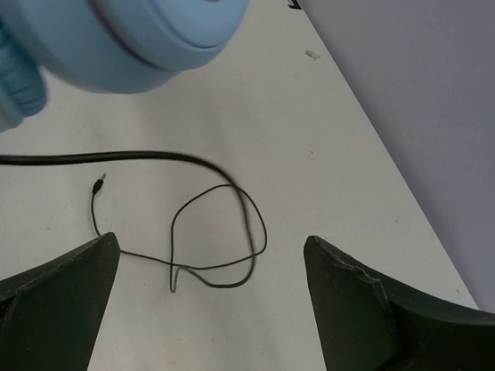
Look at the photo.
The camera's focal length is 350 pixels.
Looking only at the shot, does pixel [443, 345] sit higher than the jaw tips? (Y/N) N
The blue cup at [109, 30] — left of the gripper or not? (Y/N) Y
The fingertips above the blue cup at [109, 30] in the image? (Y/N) N
